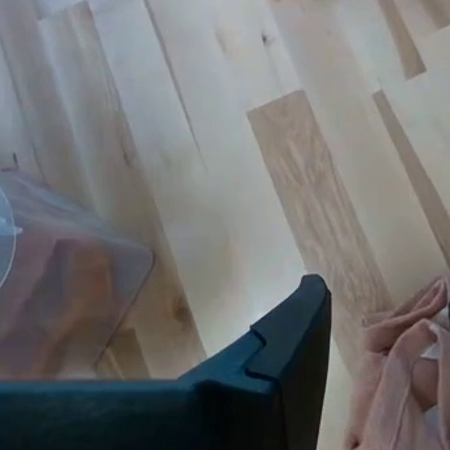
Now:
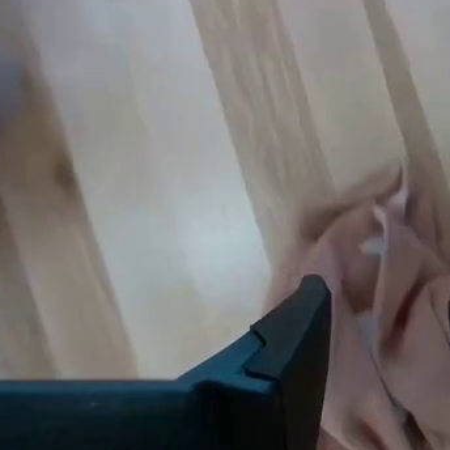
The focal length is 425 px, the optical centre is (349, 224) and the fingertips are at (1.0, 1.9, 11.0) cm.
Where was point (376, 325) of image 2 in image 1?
[441, 419]
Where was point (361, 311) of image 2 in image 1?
[428, 409]
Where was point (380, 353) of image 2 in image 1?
[448, 443]
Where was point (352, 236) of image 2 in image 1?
[414, 346]
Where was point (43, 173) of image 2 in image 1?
[166, 312]
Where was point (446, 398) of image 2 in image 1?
out of view
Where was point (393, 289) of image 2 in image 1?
out of view
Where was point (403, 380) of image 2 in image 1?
out of view
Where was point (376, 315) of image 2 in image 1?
[440, 411]
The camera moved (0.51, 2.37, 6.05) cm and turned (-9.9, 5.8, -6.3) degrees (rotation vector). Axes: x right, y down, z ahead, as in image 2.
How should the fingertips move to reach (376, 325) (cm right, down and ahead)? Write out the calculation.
Match in image 1: (441, 419)
Lens distortion: small, but the shift is too small to rely on once the turn is undone
Depth by eye ≈ 18.9 cm
Right of the camera = (x − centre x) × depth / focal length = (376 − 349) × 18.9 / 425 = 1.2 cm
Down from the camera = (y − centre y) × depth / focal length = (325 − 224) × 18.9 / 425 = 4.5 cm
Offset = (right, down, depth) − fingertips = (1.2, 4.5, 18.9) − (1.0, 1.9, 11.0) = (0.2, 2.6, 7.9) cm
Between the fingers? no
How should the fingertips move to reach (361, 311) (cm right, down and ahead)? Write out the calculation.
Match in image 1: (428, 409)
Lens distortion: small, but the shift is too small to rely on once the turn is undone
Depth by eye ≈ 19.0 cm
Right of the camera = (x − centre x) × depth / focal length = (361 − 349) × 19.0 / 425 = 0.5 cm
Down from the camera = (y − centre y) × depth / focal length = (311 − 224) × 19.0 / 425 = 3.9 cm
Offset = (right, down, depth) − fingertips = (0.5, 3.9, 19.0) − (1.0, 1.9, 11.0) = (-0.5, 2.0, 8.0) cm
Between the fingers? no
